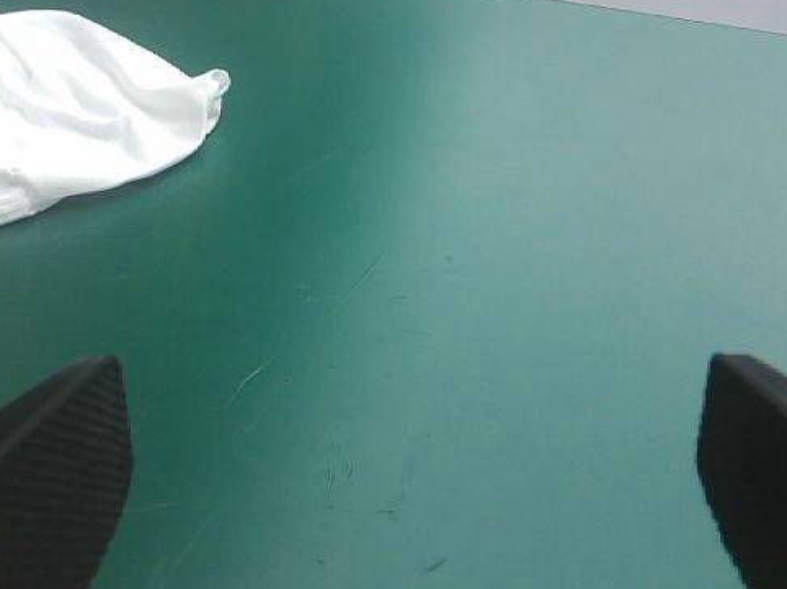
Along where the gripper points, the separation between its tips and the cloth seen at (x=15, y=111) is 33.9 cm.
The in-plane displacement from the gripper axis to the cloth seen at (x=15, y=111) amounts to 21.7 cm left and 4.1 cm down.
